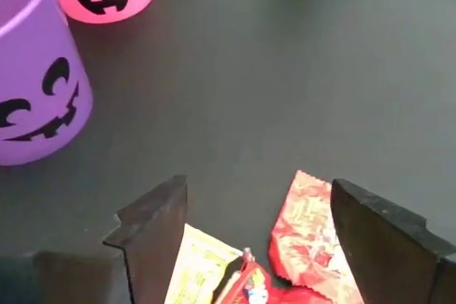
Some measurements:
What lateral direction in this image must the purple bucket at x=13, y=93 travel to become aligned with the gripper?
right

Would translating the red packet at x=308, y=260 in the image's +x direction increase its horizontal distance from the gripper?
yes

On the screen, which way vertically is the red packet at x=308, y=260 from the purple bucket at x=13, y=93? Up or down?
down

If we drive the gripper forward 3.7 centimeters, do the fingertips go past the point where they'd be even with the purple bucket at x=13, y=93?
no

